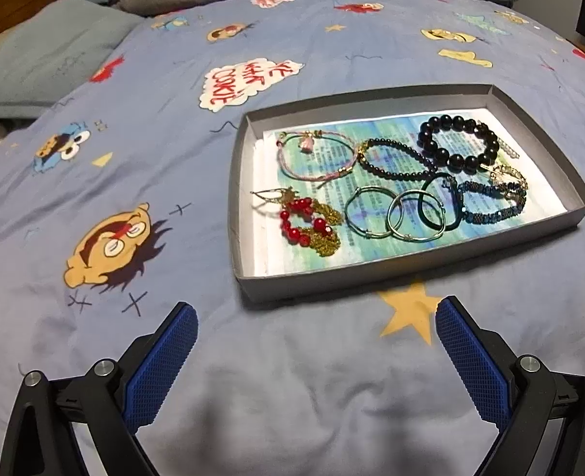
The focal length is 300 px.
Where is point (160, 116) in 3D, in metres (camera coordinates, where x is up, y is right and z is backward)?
(0.161, -0.183, -0.354)

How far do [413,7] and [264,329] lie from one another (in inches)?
34.27

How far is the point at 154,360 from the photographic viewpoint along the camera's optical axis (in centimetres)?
7.4

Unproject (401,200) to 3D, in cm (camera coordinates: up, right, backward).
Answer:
(3.0, 8.7, -22.7)

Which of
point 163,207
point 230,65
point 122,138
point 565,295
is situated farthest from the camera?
point 230,65

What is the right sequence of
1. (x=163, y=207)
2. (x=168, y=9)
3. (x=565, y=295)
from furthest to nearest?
(x=168, y=9), (x=163, y=207), (x=565, y=295)

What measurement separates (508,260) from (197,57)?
57.8 cm

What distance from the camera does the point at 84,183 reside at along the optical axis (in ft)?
0.976

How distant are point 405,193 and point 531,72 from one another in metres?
0.439

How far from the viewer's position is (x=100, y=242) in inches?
9.49

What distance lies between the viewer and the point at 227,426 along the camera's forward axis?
0.514 ft

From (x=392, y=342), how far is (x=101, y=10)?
1287 millimetres

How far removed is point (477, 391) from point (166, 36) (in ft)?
2.827

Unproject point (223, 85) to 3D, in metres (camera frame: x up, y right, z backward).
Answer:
(0.214, -0.101, -0.377)

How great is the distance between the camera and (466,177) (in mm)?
230

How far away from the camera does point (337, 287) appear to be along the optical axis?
186 mm

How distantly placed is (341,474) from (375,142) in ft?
0.906

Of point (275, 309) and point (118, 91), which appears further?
point (118, 91)

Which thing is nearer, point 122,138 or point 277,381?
point 277,381

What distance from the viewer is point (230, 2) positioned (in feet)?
2.428

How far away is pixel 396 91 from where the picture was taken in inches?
10.68

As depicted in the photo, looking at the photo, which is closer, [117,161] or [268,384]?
[268,384]

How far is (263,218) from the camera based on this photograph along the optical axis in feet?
0.778
